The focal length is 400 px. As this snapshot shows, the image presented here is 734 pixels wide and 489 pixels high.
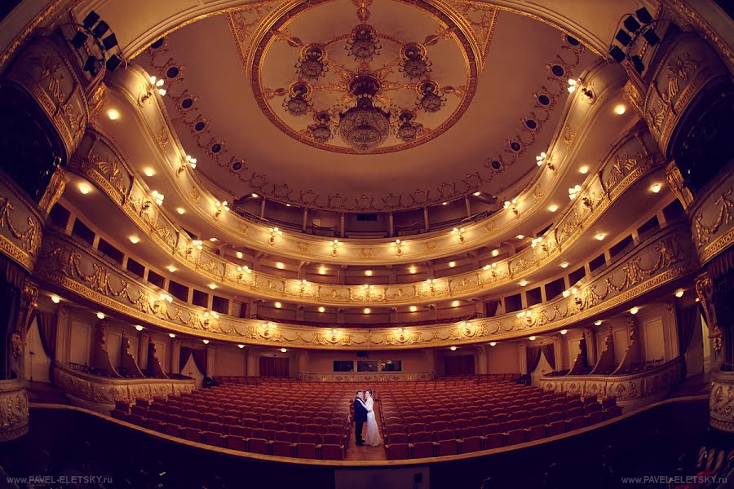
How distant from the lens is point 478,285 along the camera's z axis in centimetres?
1867

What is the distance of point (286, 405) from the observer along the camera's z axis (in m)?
9.95

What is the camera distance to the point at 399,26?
1284cm

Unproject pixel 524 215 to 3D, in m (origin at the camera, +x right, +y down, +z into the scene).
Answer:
(6.42, -1.18, 16.39)

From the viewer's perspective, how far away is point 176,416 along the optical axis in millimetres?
7664

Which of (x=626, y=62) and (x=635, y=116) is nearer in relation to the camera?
(x=626, y=62)

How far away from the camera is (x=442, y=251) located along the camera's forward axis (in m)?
20.5

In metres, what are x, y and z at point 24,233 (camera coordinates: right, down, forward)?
(-4.65, -0.15, 5.46)

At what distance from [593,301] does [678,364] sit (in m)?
2.59

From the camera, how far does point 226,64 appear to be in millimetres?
13578

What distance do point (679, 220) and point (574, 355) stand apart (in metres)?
8.84

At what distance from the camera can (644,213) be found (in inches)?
427

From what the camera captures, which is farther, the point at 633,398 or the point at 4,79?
the point at 633,398

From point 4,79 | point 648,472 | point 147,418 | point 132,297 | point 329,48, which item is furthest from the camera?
point 329,48

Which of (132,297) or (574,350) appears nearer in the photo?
(132,297)

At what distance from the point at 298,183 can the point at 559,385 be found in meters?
15.0

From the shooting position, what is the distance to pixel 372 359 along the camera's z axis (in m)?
21.6

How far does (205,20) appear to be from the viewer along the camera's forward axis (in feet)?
38.9

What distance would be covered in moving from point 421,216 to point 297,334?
9922mm

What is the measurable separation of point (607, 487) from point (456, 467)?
6.55 feet

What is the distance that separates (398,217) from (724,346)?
18.8m

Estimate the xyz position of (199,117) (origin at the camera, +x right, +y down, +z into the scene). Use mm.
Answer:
(-6402, -4844, 15383)

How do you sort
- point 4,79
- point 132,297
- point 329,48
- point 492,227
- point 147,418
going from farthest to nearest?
point 492,227, point 329,48, point 132,297, point 147,418, point 4,79
